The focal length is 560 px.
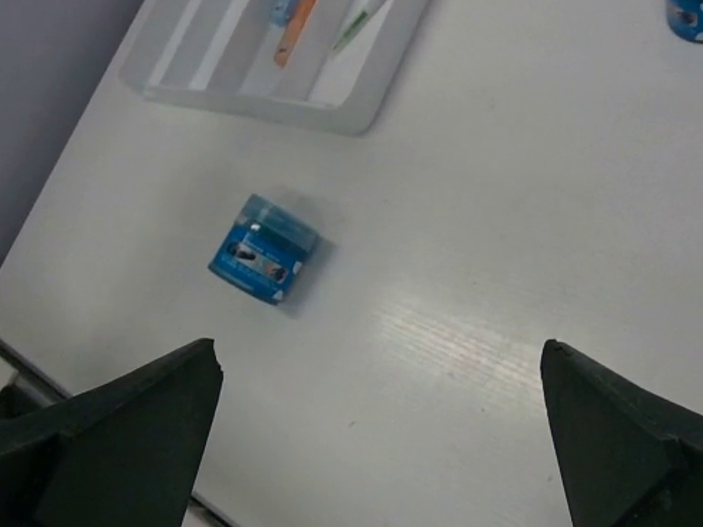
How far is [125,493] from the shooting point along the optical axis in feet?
0.334

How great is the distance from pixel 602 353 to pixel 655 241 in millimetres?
80

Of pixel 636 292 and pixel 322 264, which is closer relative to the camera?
pixel 636 292

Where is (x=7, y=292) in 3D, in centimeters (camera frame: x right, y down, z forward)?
(-41.2, 3.6, 70.7)

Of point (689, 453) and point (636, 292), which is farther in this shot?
point (636, 292)

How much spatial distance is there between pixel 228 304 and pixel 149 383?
0.407 metres

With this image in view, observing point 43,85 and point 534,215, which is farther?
point 43,85

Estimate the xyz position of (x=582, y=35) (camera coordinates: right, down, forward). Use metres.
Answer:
(0.177, -0.175, 0.420)

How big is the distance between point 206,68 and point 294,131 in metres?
0.175

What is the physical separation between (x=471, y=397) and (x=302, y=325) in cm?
15.6

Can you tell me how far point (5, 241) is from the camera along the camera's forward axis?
2.536 feet

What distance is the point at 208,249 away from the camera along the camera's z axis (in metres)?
0.551

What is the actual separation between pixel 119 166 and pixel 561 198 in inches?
20.07

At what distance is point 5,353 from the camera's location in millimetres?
663

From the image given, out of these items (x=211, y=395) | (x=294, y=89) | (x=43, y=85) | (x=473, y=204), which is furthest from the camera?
(x=43, y=85)

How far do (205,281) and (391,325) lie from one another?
20.5 cm

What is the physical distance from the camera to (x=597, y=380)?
10.6 centimetres

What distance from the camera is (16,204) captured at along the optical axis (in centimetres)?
77.2

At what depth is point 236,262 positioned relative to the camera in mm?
438

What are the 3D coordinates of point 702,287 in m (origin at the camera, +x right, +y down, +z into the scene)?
(0.211, 0.014, 0.319)

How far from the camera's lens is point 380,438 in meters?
0.394

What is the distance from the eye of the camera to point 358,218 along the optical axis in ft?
1.542

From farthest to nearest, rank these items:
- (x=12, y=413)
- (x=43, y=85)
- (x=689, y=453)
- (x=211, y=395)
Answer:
(x=43, y=85) → (x=12, y=413) → (x=211, y=395) → (x=689, y=453)
